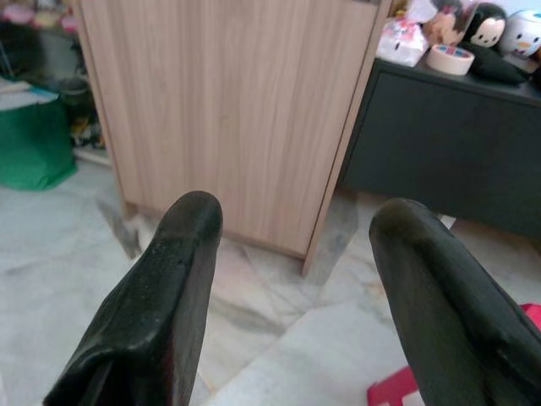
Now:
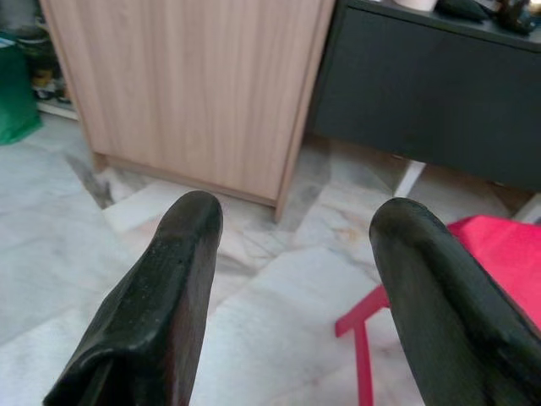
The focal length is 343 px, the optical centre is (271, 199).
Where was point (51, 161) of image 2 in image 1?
[84, 207]
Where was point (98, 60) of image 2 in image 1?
[136, 119]
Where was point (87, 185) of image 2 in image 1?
[117, 233]
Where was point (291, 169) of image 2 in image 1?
[321, 226]
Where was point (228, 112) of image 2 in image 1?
[260, 171]
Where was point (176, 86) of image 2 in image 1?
[209, 145]
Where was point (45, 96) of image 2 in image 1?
[81, 142]
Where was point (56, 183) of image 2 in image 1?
[87, 231]
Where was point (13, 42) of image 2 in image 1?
[57, 95]
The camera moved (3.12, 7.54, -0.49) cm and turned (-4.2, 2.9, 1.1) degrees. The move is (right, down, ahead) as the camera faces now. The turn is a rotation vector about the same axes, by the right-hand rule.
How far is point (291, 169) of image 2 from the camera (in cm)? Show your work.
Match in image 1: (321, 226)
Lens distortion: small
Without the rotation = (321, 226) rotated by (4.2, -2.9, -1.1) degrees = (304, 200)
Parallax in y = 200 - 169 = 31 px
Pixels from centre = 200 - 199 = 1 px
Depth = (focal length * move down - pixels from centre * move ahead) / parallax = (343 * 7.54 - 1 * (-0.49)) / 31 = (2586.22 - (-0.49)) / 31 = 2586.71 / 31 = 83.4 cm
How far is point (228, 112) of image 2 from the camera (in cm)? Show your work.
Match in image 1: (260, 171)
Lens distortion: small
Without the rotation = (260, 171) rotated by (4.2, -2.9, -1.1) degrees = (242, 146)
Parallax in y = 146 - 112 = 34 px
Pixels from centre = 146 - 199 = -53 px
Depth = (focal length * move down - pixels from centre * move ahead) / parallax = (343 * 7.54 - (-53) * (-0.49)) / 34 = (2586.22 - 25.97) / 34 = 2560.25 / 34 = 75.3 cm
